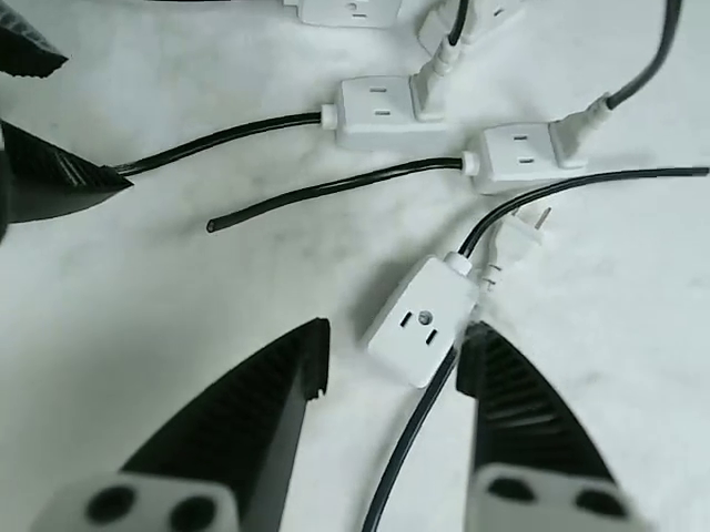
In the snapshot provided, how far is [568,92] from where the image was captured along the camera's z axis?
0.890ft

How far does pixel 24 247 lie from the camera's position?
203 millimetres

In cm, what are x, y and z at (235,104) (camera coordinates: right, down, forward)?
(-5.4, -7.3, 24.0)

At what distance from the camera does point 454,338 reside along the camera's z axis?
20.3 centimetres

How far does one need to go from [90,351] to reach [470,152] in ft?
0.607

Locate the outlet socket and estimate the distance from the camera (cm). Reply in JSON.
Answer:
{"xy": [427, 311], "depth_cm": 20.5}

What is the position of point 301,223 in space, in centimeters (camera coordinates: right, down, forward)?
(-2.1, -1.6, 22.6)

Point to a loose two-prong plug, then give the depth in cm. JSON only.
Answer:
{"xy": [520, 235], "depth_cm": 23.6}

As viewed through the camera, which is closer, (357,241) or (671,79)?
(357,241)

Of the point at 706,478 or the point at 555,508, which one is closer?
the point at 555,508

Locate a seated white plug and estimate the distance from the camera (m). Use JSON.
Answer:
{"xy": [432, 88], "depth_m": 0.214}

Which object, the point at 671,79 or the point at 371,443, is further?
the point at 671,79

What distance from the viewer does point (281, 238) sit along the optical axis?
0.728 feet

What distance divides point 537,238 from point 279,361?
167 mm

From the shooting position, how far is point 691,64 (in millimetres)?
293

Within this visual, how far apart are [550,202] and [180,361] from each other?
0.186 metres

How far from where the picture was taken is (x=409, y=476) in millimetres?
201

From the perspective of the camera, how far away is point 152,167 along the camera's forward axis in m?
0.221

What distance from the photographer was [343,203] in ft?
0.763

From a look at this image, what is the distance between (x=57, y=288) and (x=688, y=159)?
0.313 metres
